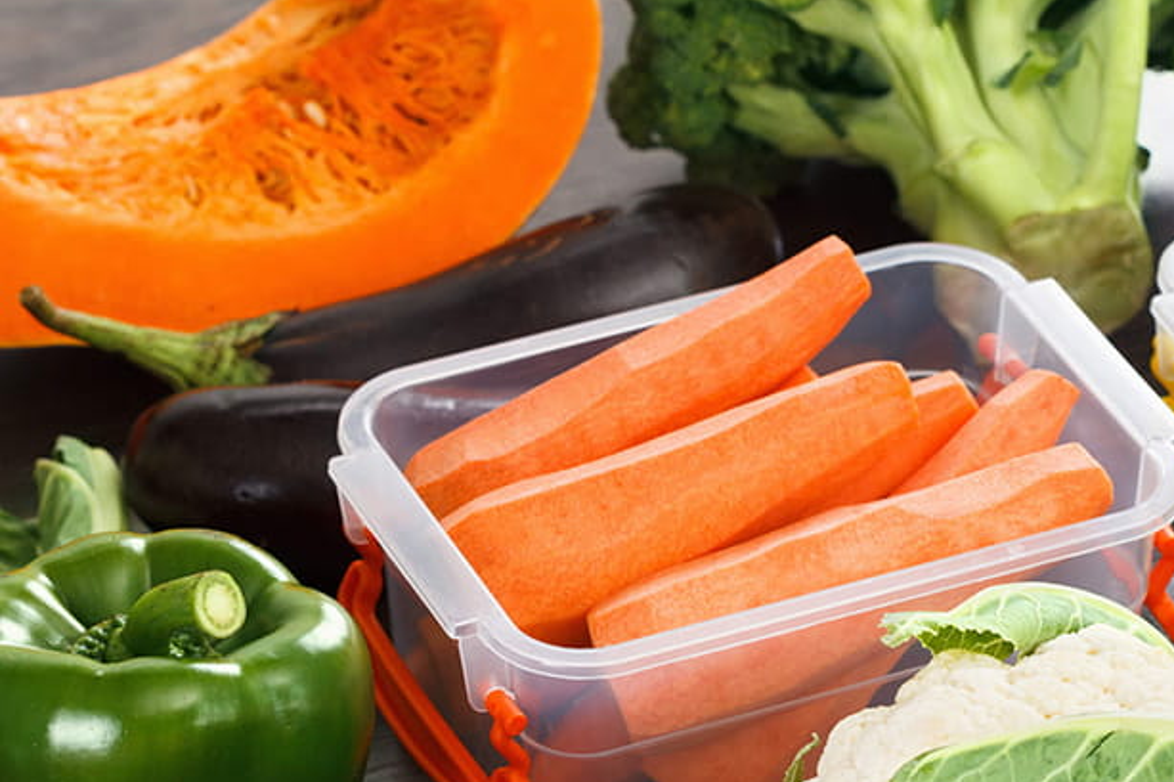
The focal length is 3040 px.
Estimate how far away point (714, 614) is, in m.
0.702
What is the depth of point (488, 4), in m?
0.899
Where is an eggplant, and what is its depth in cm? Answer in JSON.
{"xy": [469, 293], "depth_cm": 85.8}
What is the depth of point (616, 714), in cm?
68.4
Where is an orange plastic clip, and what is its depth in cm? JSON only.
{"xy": [427, 719], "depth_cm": 73.2}
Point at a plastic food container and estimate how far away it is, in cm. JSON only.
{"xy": [721, 756], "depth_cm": 69.8}
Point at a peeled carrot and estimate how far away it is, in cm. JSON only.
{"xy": [826, 566], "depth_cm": 70.8}
